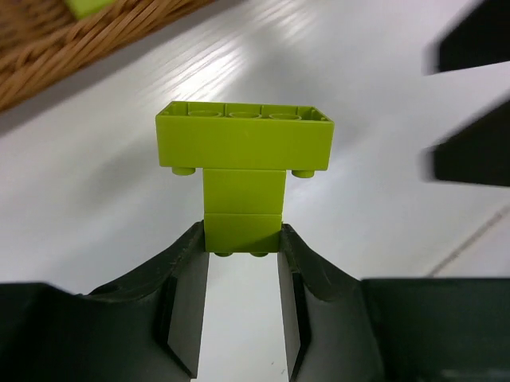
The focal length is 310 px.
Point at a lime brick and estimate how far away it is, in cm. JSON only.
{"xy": [233, 191], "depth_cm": 12.2}
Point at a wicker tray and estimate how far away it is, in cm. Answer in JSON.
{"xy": [45, 45], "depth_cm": 15.2}
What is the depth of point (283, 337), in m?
0.303
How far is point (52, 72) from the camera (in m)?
0.155
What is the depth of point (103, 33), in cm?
15.6
